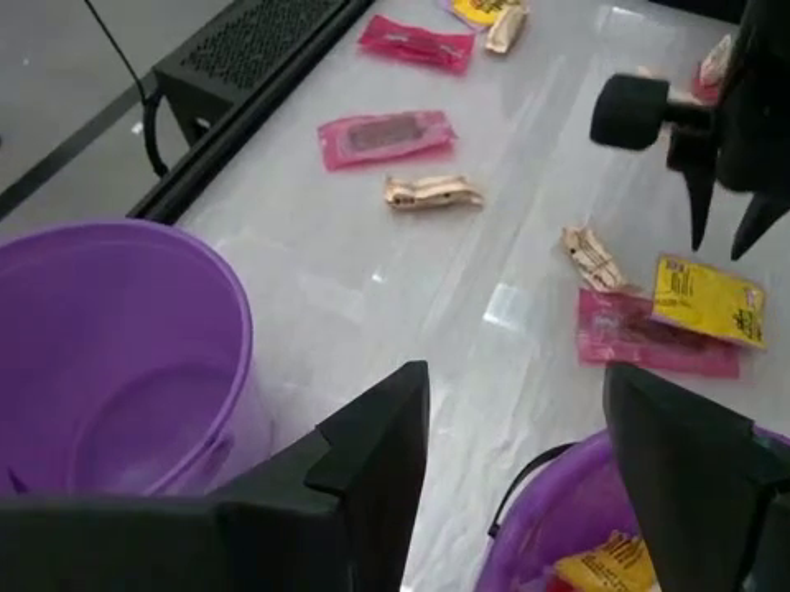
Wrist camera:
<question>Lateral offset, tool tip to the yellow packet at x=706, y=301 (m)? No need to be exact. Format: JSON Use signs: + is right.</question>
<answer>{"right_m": 0.15}</answer>
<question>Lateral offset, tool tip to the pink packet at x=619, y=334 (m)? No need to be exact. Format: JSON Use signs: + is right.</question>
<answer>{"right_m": 0.09}</answer>
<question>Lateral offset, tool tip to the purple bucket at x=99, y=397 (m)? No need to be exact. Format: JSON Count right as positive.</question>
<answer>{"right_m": -0.22}</answer>
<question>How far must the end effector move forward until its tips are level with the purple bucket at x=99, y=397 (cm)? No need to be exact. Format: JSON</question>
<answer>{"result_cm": 17}</answer>
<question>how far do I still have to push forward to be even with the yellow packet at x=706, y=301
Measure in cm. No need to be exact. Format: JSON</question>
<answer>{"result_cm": 26}</answer>
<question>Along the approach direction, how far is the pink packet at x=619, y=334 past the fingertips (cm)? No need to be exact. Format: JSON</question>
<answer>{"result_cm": 24}</answer>
